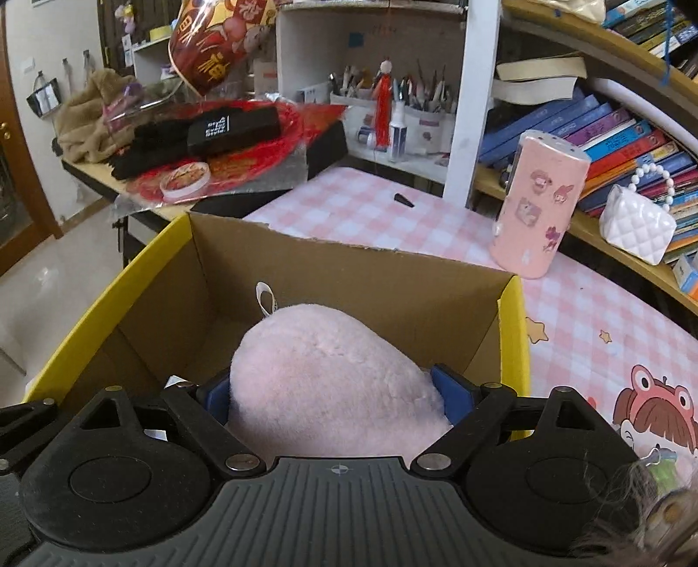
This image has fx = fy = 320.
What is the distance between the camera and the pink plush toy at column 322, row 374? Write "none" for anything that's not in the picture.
Its depth is about 10.1 cm.

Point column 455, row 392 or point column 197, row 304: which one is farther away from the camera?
Point column 197, row 304 is more distant.

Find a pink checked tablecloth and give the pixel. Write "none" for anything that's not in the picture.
column 588, row 313

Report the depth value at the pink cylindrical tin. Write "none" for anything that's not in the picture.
I'd estimate 28.7 cm.

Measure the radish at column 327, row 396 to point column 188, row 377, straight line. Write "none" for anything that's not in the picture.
none

